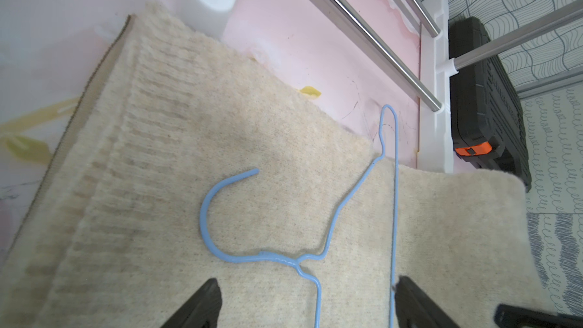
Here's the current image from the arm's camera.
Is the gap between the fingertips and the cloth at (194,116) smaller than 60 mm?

Nope.

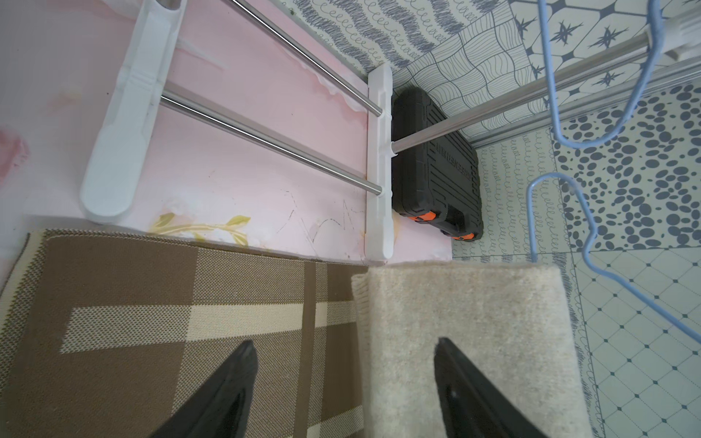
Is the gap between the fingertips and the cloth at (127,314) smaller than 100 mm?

Nope.

